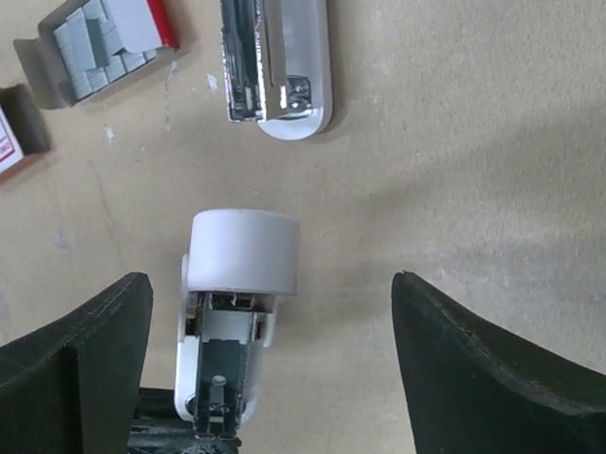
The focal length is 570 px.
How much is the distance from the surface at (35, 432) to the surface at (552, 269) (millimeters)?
About 149 millimeters.

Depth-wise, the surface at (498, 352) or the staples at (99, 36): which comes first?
Pretty sure it's the surface at (498, 352).

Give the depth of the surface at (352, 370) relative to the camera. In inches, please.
I'd say 9.0 inches.

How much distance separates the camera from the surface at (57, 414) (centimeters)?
I'd estimate 8.4 centimeters.

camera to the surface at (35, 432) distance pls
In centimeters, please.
Depth: 7.7 centimeters.

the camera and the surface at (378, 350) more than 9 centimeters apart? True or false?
True.

